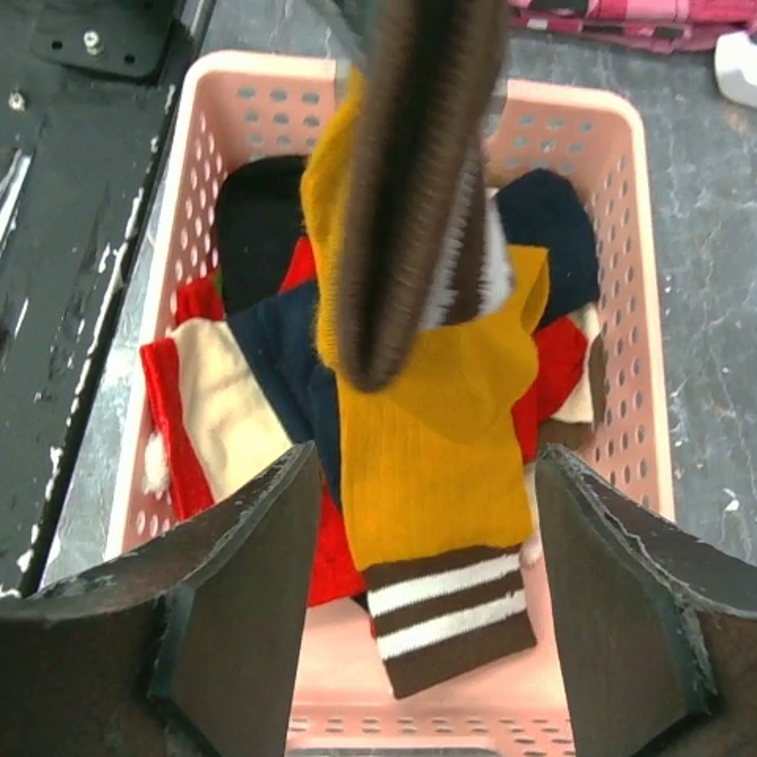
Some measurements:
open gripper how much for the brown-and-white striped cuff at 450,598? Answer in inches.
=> 2.8 inches
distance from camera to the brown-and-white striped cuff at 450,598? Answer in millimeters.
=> 302 millimeters
